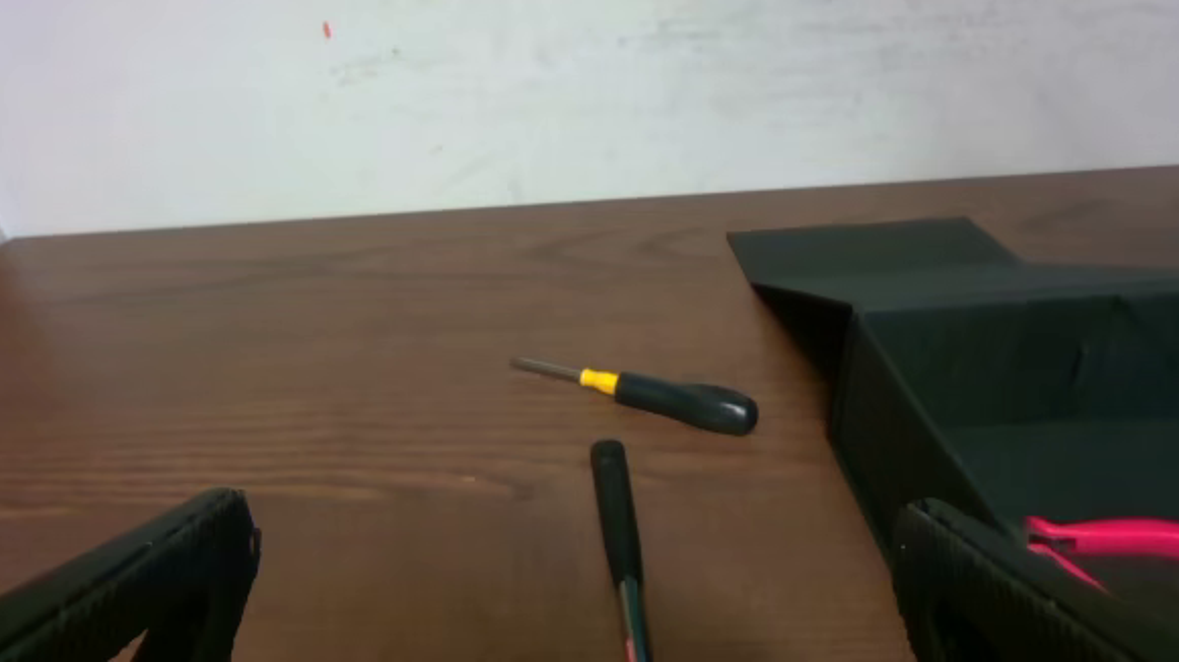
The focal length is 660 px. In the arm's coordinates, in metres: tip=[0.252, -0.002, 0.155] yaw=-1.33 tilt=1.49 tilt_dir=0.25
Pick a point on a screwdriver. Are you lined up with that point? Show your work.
Screwdriver: pixel (709, 407)
Going straight down, the gripper lands: below the picture
Offset right in the picture ≈ 0.060 m
Offset up in the picture ≈ 0.203 m
Picture right, in the arm's axes = (cos(yaw), sin(yaw)) = (cos(-1.33), sin(-1.33)) = (0.238, -0.971)
Picture up, in the arm's axes = (-sin(yaw), cos(yaw)) = (0.971, 0.238)
Move = offset right × picture right + offset up × picture up = 0.060 × (0.238, -0.971) + 0.203 × (0.971, 0.238) = (0.211, -0.010) m
Goal = tip + move = (0.252, -0.002) + (0.211, -0.010) = (0.463, -0.012) m
Length of the move = √(0.211² + (-0.010)²) = 0.211 m
Lined up (within 0.02 m)? 0.211 ≥ 0.02, so no
